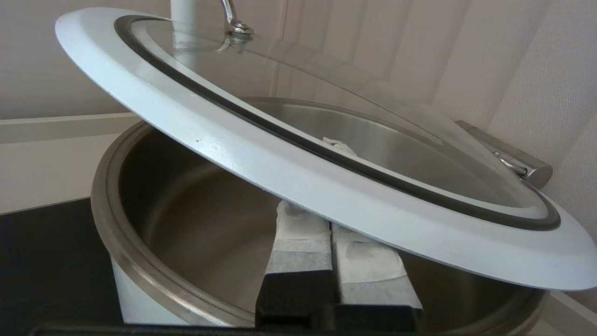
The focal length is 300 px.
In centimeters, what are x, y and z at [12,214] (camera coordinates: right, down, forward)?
(-27.6, 4.3, 28.3)

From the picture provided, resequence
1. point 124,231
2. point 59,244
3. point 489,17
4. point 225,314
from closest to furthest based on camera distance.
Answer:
point 225,314 < point 124,231 < point 59,244 < point 489,17

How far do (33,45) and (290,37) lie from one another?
0.408m

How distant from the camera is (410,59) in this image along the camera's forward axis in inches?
16.00

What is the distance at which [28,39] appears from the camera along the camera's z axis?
1.322 feet

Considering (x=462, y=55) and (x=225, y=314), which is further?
(x=462, y=55)

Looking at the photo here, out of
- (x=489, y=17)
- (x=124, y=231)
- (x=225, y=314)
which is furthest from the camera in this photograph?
(x=489, y=17)

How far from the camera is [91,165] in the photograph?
1.243 ft

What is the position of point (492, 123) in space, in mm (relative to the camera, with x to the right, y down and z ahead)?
(217, -52, 337)

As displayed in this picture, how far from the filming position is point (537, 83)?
299 millimetres

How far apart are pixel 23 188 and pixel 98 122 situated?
0.511 feet

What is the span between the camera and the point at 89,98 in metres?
0.468

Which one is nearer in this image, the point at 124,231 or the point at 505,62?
the point at 124,231

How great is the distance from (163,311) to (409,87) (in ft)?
1.306

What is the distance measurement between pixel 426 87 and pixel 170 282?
0.383 metres

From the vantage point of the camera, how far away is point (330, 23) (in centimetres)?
51.3

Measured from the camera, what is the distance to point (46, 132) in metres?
0.412

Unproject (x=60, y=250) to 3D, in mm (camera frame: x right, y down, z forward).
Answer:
(-207, 70, 255)

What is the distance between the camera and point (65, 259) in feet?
0.813

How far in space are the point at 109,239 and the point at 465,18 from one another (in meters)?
0.405

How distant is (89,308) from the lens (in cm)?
21.4

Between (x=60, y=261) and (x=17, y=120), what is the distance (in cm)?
27.6
